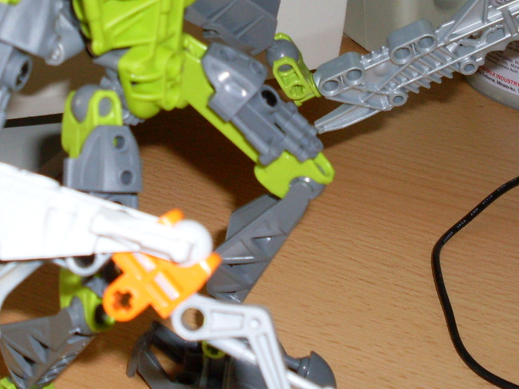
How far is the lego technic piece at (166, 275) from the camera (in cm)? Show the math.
Opposite edges: (106, 315), (204, 228)
Physical size: about 2.9 cm
Size in pixels = sqrt((204 - 106)^2 + (315 - 228)^2) = 131 px
Focal length: about 1250 px
Depth = focal length * physical size / size in pixels = 1250 * 2.9 / 131 = 27.7 cm
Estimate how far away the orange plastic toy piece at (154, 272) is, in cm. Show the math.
Opposite edges: (104, 311), (206, 229)
Physical size: about 2.9 cm
Size in pixels = sqrt((206 - 104)^2 + (311 - 229)^2) = 131 px
Depth = focal length * physical size / size in pixels = 1250 * 2.9 / 131 = 27.7 cm
